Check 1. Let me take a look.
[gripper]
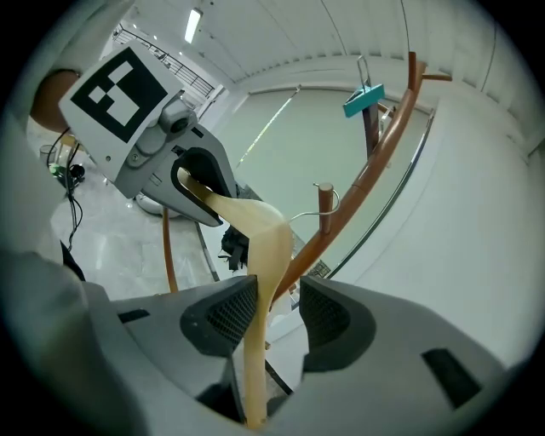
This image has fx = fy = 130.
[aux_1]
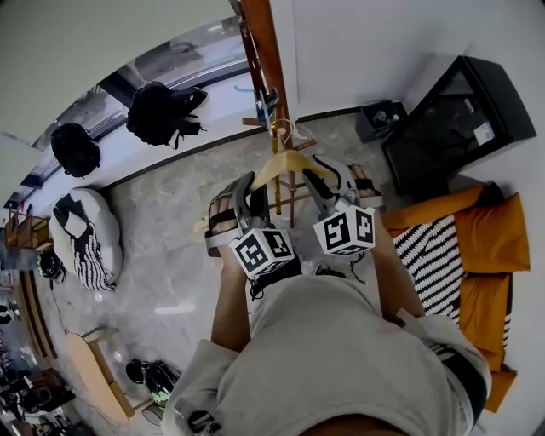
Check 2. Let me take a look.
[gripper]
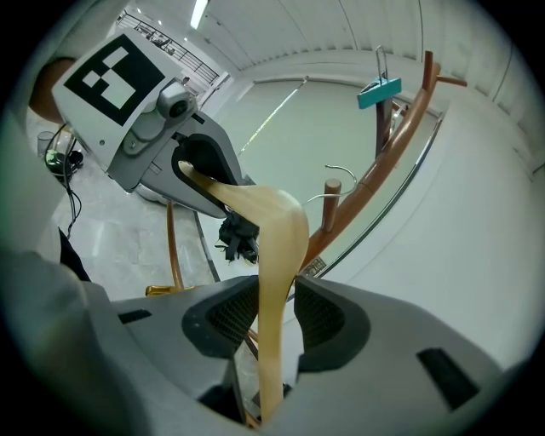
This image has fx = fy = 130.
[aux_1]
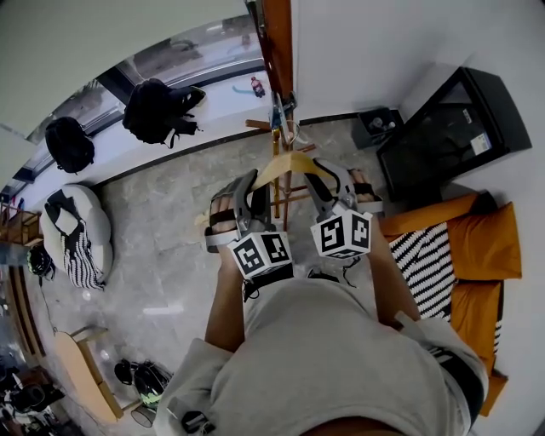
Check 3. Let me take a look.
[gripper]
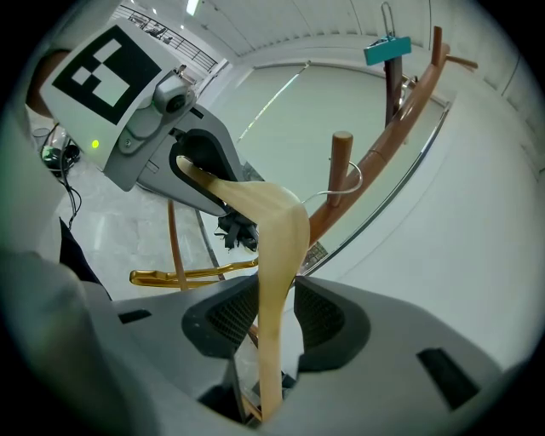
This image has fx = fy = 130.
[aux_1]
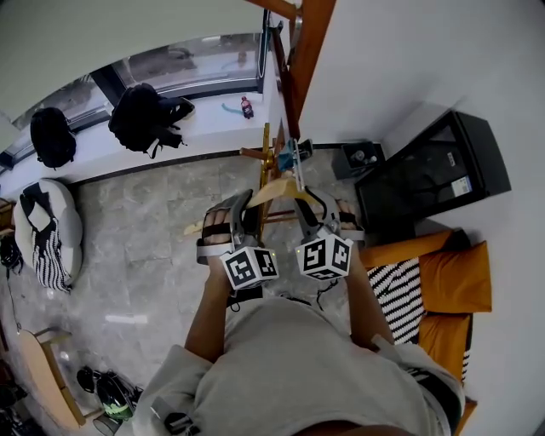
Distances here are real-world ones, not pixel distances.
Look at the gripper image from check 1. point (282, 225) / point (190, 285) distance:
57.7 inches.
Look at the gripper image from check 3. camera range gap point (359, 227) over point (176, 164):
25.3 inches.
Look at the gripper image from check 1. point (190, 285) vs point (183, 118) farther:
Point (190, 285).
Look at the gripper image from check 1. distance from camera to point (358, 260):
23.3 inches.
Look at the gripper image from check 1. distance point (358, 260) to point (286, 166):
42.6 inches.
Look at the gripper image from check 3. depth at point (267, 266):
4.4 inches.
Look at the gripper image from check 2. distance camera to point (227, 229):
43.9 inches.
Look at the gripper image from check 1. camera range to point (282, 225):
5.0 inches.
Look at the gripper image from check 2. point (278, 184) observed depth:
49.8 inches.
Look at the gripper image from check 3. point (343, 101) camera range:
35.1 inches.
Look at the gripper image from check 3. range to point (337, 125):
36.2 inches.
